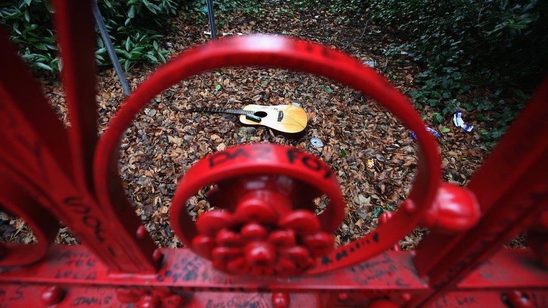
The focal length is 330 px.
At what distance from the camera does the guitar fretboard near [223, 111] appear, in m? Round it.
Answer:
about 2.45 m
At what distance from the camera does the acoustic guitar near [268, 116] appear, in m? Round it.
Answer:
about 2.43 m
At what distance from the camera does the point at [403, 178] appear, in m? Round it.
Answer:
about 2.11 m
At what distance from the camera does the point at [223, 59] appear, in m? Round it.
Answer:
about 0.39 m
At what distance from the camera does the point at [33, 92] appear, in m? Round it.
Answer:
about 0.44 m
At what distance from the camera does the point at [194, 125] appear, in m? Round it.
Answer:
about 2.37 m
